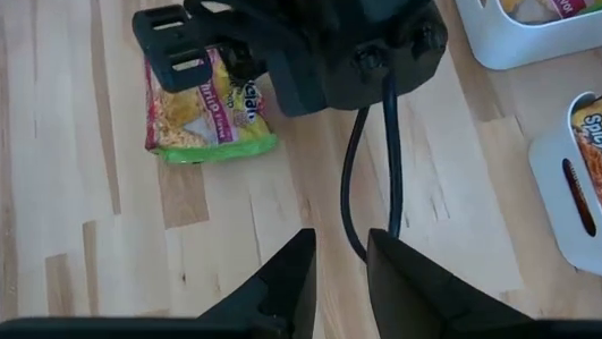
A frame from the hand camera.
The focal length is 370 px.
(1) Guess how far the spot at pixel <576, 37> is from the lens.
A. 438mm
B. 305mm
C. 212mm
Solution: B
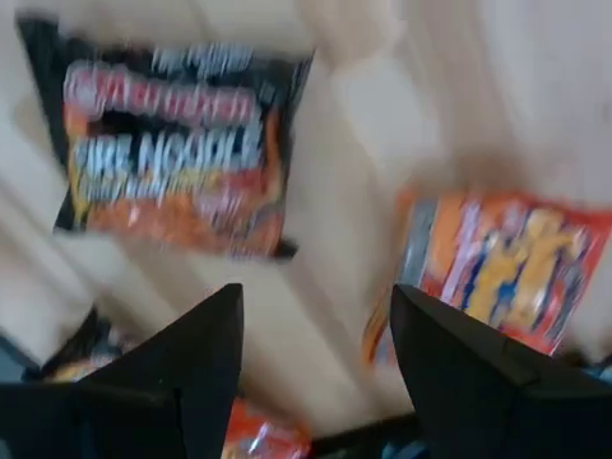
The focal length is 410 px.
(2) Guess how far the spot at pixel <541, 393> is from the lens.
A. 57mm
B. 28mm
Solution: A
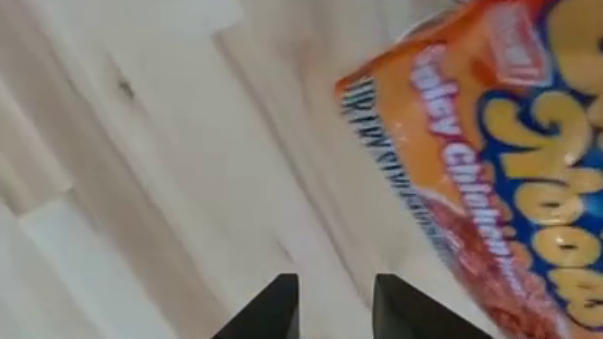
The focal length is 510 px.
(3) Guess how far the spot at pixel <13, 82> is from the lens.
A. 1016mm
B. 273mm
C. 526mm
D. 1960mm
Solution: B
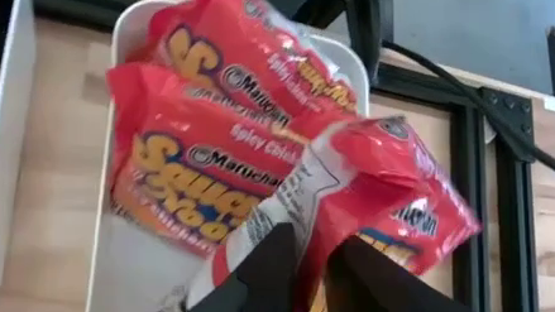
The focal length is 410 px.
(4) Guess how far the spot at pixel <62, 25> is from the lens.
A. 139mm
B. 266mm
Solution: B
